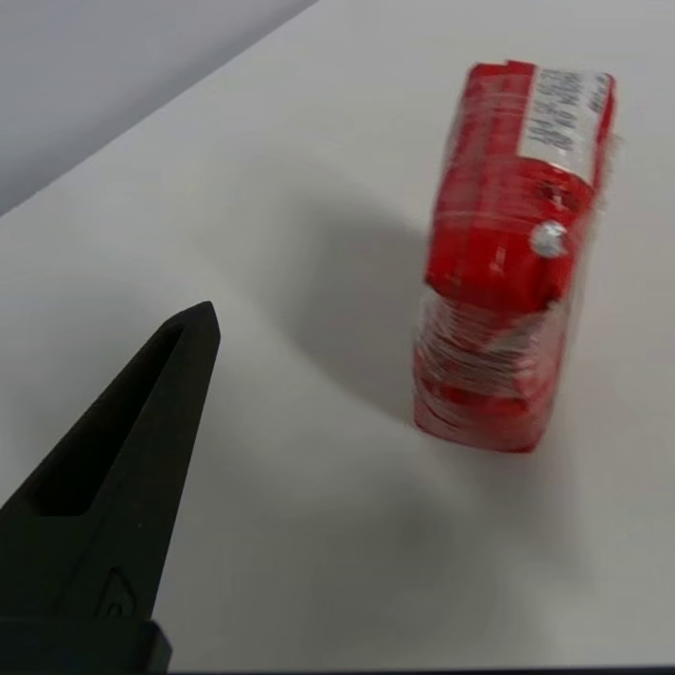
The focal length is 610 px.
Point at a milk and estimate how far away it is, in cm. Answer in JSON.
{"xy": [508, 274], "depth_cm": 10.0}
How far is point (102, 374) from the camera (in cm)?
19.5
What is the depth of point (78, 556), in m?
0.068
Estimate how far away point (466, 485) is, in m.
0.170
